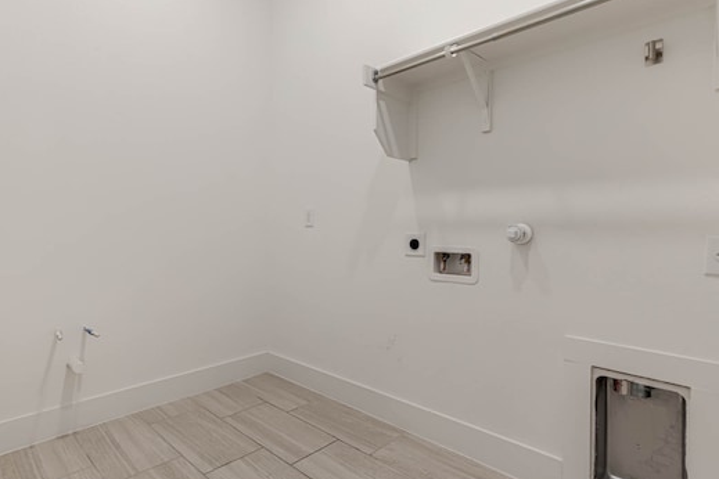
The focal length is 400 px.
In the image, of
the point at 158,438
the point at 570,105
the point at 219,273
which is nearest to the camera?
the point at 570,105

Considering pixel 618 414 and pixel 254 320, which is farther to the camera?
pixel 254 320

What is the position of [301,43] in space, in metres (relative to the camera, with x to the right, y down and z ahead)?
(-0.38, -1.27, 2.51)

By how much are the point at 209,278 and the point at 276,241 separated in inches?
20.0

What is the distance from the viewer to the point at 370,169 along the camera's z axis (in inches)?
85.4

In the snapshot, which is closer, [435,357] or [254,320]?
[435,357]

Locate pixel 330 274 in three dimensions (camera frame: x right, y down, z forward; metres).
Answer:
(-0.18, 0.21, 2.41)

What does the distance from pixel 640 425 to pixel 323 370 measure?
152cm

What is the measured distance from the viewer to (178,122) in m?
2.26

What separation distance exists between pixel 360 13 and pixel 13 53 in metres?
1.70

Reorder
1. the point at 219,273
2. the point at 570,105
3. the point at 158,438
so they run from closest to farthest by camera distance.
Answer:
the point at 570,105 < the point at 158,438 < the point at 219,273

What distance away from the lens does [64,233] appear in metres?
1.86

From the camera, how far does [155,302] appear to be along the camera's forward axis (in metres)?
2.21

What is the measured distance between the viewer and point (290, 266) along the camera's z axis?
2651 millimetres

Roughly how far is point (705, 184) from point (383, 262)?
1.28 m

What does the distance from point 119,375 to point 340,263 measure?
132 cm

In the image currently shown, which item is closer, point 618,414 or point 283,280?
point 618,414

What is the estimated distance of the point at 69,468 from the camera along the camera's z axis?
5.41ft

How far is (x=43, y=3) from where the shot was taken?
174 centimetres

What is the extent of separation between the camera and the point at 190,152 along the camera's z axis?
2.33 m

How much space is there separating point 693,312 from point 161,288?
2.34m

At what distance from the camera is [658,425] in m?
1.48

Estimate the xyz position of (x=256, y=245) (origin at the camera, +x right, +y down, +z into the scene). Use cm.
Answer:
(-71, 4, 272)
